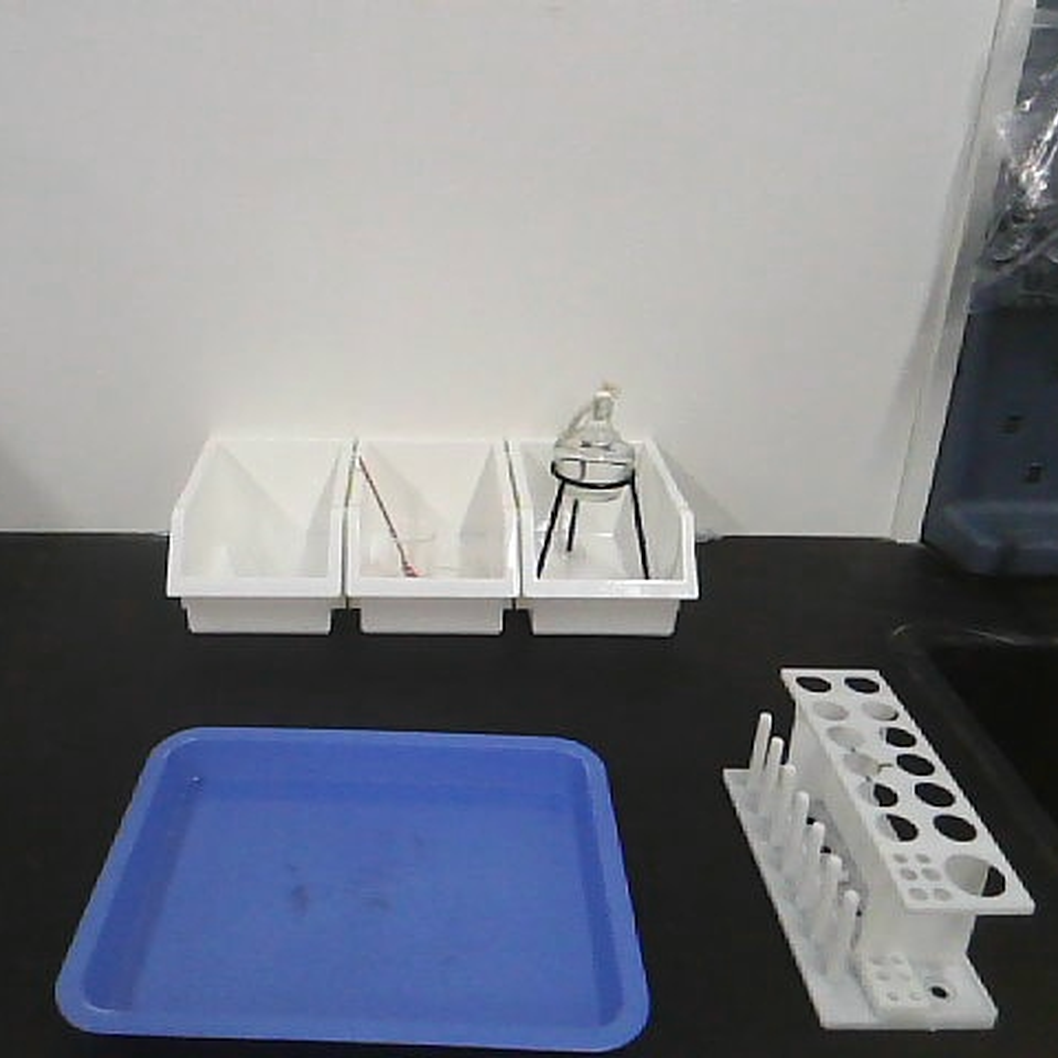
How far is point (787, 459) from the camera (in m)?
1.149
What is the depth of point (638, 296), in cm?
107.5
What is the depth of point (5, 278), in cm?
108.7
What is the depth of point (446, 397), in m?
1.122
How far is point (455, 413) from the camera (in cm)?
113.0
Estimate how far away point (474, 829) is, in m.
0.769
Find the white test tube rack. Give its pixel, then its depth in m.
(880, 860), 0.620 m
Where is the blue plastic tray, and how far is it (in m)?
(285, 878), 0.725 m
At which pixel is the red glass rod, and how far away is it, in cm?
(391, 523), 114.4 cm
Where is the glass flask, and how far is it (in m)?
(596, 455), 1.018 m
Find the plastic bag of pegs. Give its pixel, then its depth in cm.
(1056, 157), 94.4 cm
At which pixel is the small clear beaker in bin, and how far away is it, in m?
(395, 552), 1.114 m
